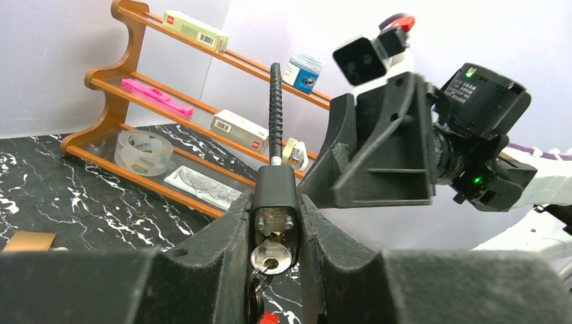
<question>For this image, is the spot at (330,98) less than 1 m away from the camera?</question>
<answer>Yes</answer>
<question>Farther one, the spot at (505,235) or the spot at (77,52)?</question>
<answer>The spot at (77,52)</answer>
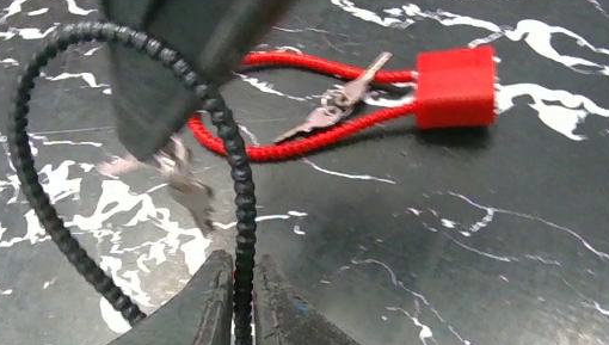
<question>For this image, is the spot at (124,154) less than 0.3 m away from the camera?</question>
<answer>Yes</answer>
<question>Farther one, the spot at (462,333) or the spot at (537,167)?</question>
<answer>The spot at (537,167)</answer>
